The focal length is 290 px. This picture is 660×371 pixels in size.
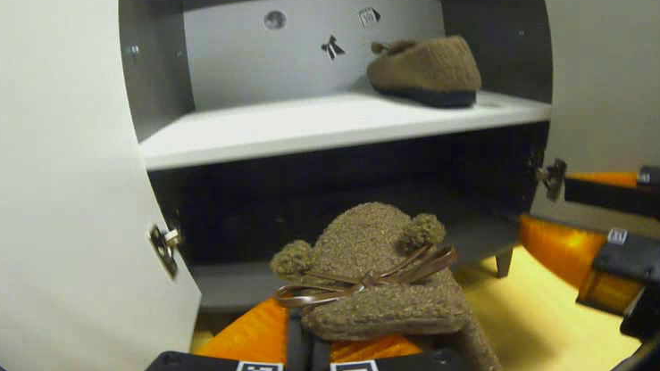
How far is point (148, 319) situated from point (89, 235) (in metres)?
0.09

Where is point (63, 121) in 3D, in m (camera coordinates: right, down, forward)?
(-0.148, -0.035, 0.103)

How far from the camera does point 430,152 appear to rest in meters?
0.53

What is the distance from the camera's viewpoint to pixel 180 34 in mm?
349

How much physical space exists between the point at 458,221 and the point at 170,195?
0.38 metres

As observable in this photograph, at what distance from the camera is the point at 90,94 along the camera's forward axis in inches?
5.04

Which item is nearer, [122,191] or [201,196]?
[122,191]

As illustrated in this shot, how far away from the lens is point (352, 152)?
1.665ft

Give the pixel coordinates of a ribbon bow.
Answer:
[365,281]

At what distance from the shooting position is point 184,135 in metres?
0.27

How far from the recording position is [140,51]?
0.722 ft

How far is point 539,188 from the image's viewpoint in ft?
1.01

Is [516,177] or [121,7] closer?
[121,7]

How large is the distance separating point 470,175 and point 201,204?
46.2 cm

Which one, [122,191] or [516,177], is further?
[516,177]

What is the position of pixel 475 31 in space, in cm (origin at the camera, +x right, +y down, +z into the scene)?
(25.3, -28.0, 36.6)

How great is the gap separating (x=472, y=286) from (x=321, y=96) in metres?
0.44

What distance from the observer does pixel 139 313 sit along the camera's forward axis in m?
0.15
